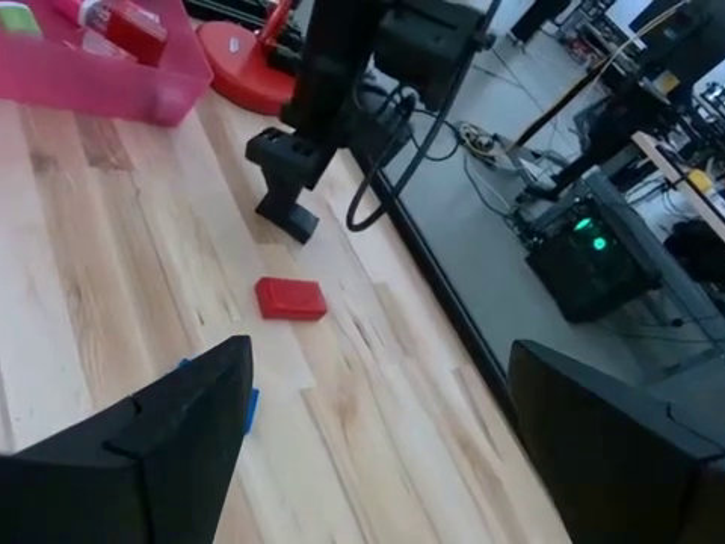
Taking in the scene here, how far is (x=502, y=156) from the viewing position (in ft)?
12.04

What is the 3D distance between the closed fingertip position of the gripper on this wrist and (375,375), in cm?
36.1

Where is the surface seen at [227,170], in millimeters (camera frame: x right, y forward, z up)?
(-142, 506, 107)

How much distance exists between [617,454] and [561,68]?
6157 mm

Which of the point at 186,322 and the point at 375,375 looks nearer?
the point at 186,322

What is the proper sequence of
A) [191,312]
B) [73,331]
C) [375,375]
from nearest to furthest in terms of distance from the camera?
[73,331] < [191,312] < [375,375]

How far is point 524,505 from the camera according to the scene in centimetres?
48.1

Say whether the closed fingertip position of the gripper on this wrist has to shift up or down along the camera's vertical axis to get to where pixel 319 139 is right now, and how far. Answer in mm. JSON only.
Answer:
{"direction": "up", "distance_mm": 129}

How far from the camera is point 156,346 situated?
1.132 feet

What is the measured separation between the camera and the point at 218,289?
16.10 inches

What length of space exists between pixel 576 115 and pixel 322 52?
12.248ft

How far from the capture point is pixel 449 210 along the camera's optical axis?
2.83 metres

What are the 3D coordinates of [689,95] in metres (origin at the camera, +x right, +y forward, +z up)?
(1.928, 2.975, 1.040)

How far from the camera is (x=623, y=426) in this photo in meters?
0.07

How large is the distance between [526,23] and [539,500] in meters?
6.03

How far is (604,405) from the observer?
7.6 cm

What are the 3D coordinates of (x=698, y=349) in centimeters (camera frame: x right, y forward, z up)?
(207.6, 311.3, -48.2)

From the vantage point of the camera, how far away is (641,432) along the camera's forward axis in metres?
0.07

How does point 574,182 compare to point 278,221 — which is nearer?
point 278,221

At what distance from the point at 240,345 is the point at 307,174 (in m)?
0.30

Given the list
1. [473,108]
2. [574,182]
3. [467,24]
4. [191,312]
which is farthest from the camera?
[473,108]

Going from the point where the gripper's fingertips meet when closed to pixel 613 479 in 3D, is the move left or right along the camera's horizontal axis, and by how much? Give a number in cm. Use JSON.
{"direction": "right", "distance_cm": 3.3}

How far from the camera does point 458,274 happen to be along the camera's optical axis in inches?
97.92

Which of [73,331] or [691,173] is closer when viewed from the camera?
[73,331]

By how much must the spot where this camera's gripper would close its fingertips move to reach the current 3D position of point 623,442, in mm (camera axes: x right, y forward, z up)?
(33, -38, -5)

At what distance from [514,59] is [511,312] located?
150.99 inches

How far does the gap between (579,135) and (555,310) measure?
134.8 cm
